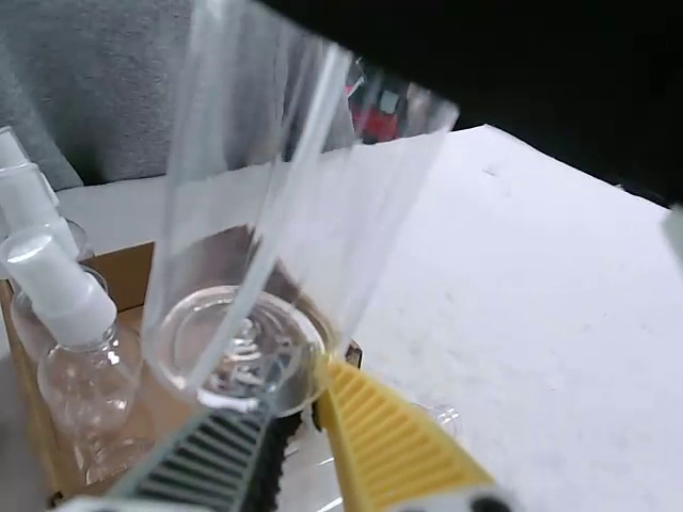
The depth of point x=395, y=427 is 103 mm.
The z-distance from the camera to point x=60, y=102 is 436 mm.
From the camera, point x=100, y=226 is more distant than point x=566, y=363 by 125 mm.
The distance between the lens and point x=660, y=348 is 360 mm.
A string stretched from point x=100, y=226 to point x=418, y=283 would measure 309 mm.
The real-world distance between point x=60, y=102 and point x=395, y=427 is approximately 462 mm.
Point x=418, y=283 has a depth from the camera of 409 mm.
Looking through the camera, point x=508, y=424 is about 296 mm away.
